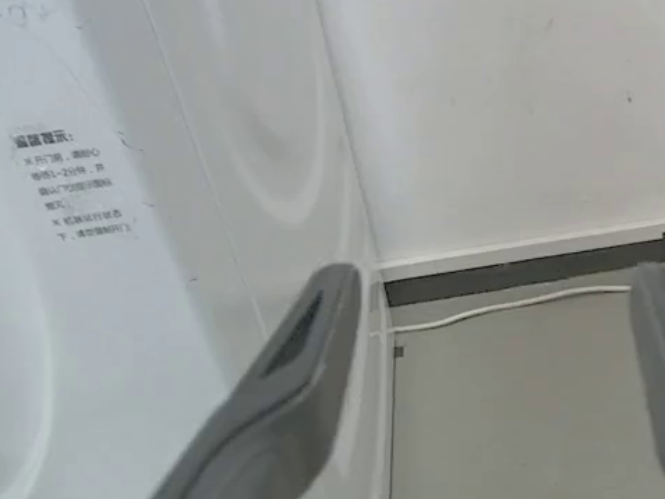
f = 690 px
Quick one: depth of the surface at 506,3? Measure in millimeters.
739 millimeters.
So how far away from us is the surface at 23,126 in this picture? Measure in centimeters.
28.0 centimeters.
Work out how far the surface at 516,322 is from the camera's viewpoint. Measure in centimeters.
87.2 centimeters.
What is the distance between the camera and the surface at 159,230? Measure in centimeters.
29.8 centimeters.
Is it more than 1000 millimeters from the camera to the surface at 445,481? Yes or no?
No.
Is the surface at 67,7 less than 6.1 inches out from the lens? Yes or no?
No.
